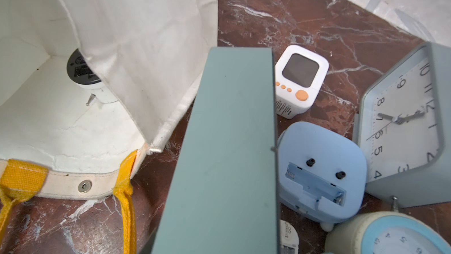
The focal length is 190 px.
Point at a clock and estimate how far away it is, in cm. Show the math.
Location: (421, 137)
Edge pixels: (420, 46), (420, 205)
Span in the image = 205 - 46 = 159 px
Actual span ≈ 15.6 cm
Distance = focal length * actual span / span in the image = 190 * 15.6 / 159 = 18.6 cm
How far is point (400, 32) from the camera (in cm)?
35.8
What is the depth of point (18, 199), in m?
0.21
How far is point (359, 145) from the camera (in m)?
0.24
